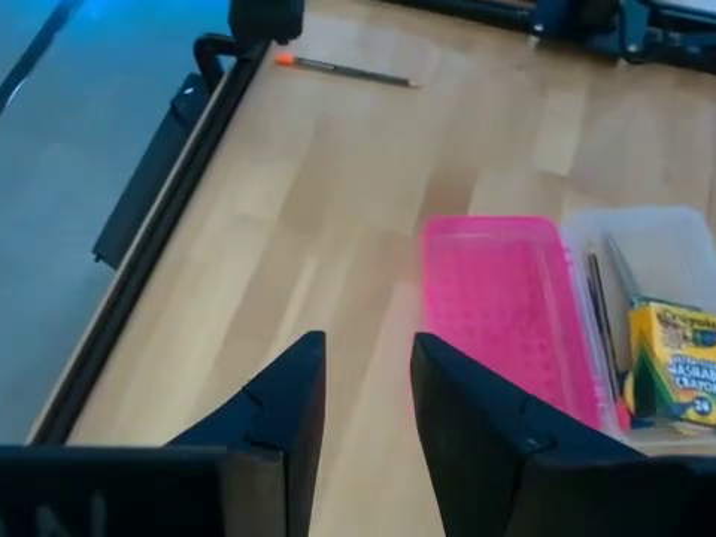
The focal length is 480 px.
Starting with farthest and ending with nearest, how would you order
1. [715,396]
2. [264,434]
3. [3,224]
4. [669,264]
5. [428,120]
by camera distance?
[3,224], [428,120], [669,264], [715,396], [264,434]

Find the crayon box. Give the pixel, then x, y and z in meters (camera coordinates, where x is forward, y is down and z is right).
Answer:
[683, 366], at (0.414, 0.081, 0.269)

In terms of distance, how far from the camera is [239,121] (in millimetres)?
558

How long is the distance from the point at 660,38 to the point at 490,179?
0.270 m

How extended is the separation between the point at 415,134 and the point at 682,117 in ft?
0.990

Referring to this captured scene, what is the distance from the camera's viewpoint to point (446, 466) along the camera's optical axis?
0.084m

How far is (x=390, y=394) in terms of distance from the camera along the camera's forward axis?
448 mm

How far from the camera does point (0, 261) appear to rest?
1403 millimetres

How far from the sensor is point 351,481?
1.377ft

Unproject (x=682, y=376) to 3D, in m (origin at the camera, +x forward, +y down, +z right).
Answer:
(0.411, 0.089, 0.266)

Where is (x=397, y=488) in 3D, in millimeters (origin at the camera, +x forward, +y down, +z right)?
(418, 191, 34)

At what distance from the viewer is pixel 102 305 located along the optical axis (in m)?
0.457

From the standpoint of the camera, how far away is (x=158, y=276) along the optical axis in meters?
0.486

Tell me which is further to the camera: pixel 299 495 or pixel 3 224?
pixel 3 224

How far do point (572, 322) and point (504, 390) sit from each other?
417 millimetres

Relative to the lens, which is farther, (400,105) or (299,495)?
(400,105)

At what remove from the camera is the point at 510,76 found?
1.925 ft

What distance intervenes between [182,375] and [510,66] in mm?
511
